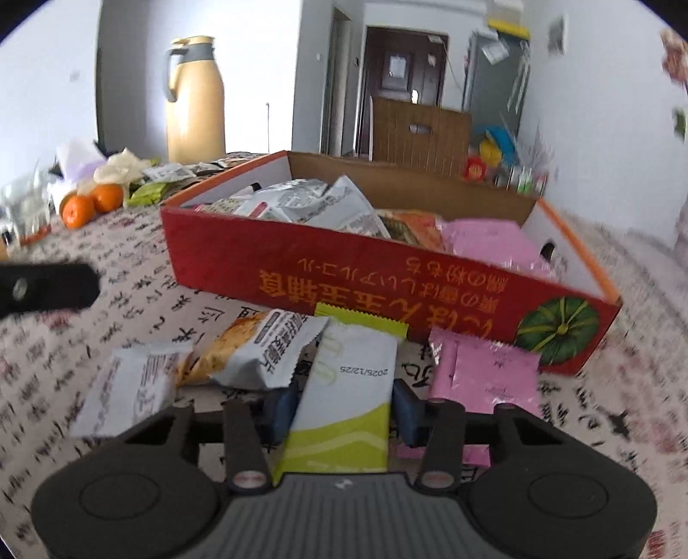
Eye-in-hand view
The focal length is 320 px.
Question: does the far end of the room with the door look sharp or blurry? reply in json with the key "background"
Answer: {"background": "blurry"}

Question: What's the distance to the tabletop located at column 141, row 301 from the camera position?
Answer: Along the camera's viewing axis, the tabletop located at column 141, row 301 is 0.222 m out.

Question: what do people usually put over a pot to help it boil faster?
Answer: a lid

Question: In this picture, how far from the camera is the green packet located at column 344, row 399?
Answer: The z-distance from the camera to the green packet located at column 344, row 399 is 0.124 m.

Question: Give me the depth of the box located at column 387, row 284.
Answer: The z-distance from the camera to the box located at column 387, row 284 is 0.185 m.

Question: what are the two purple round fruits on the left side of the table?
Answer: they're orange, not purple

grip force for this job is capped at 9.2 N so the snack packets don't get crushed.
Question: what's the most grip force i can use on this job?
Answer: the grip force is capped at 9.2 N.

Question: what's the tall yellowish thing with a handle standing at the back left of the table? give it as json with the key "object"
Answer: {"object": "thermos jug"}

